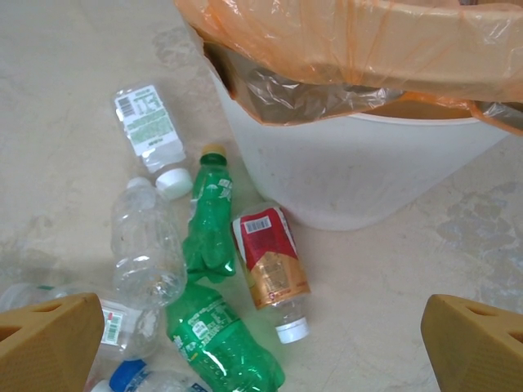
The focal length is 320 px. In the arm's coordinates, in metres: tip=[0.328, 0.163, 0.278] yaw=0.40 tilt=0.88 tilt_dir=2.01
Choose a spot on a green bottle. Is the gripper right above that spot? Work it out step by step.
Green bottle: pixel (206, 330)
Where the gripper would land: (274, 325)
Error right in the image ≈ -0.060 m
Error up in the image ≈ -0.005 m
Image right, in the arm's axes = (cos(yaw), sin(yaw)) = (cos(0.40), sin(0.40)) = (0.921, 0.389)
Image up, in the arm's axes = (-sin(yaw), cos(yaw)) = (-0.389, 0.921)
Move = error right * image right + error up * image up = -0.060 * (0.921, 0.389) + (-0.005) * (-0.389, 0.921) = (-0.053, -0.028) m
Target = tip + move = (0.328, 0.163) + (-0.053, -0.028) = (0.275, 0.135) m
Length of the move = sqrt((-0.053)^2 + (-0.028)^2) = 0.060 m
Lined up (within 0.02 m)? 0.060 >= 0.02, so no
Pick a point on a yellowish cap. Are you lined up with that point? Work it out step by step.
Yellowish cap: pixel (211, 149)
Where the gripper would land: (274, 325)
Error right in the image ≈ -0.072 m
Error up in the image ≈ 0.192 m
Image right, in the arm's axes = (cos(yaw), sin(yaw)) = (cos(0.40), sin(0.40)) = (0.921, 0.389)
Image up, in the arm's axes = (-sin(yaw), cos(yaw)) = (-0.389, 0.921)
Move = error right * image right + error up * image up = -0.072 * (0.921, 0.389) + 0.192 * (-0.389, 0.921) = (-0.141, 0.149) m
Target = tip + move = (0.328, 0.163) + (-0.141, 0.149) = (0.187, 0.312) m
Length of the move = sqrt((-0.141)^2 + 0.149^2) = 0.205 m
Lined up (within 0.02 m)? 0.205 >= 0.02, so no
